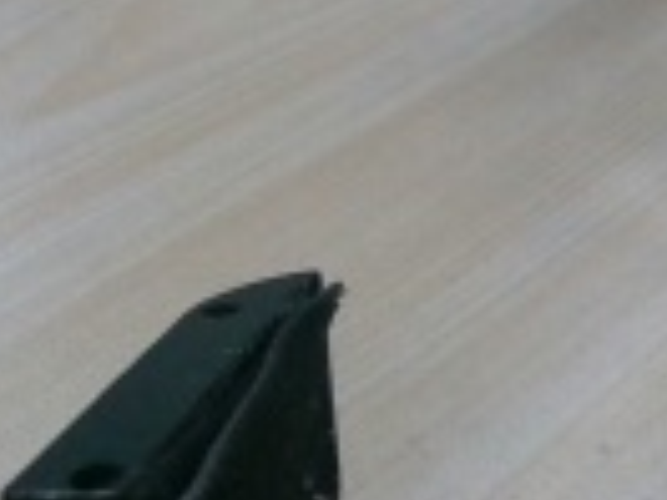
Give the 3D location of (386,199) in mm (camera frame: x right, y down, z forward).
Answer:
(11, -10, 215)

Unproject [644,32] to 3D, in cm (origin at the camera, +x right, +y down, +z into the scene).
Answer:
(7.0, -5.0, 24.1)

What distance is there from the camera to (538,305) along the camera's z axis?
0.19m

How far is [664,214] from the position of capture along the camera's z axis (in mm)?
203

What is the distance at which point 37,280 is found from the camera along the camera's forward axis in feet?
0.69

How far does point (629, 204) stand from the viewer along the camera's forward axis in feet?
0.68

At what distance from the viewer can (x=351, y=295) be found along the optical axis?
20.0 cm

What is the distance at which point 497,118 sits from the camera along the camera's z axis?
8.94 inches

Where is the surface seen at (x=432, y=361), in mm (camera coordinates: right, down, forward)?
(17, 19, 187)

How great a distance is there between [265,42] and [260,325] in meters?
0.17

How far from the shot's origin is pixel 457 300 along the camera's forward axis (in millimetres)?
196

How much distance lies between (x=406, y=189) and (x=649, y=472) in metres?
0.08

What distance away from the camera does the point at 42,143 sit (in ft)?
0.78

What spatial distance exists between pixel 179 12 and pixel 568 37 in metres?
0.09

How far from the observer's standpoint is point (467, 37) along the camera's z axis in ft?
0.81

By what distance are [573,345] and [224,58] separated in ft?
0.35
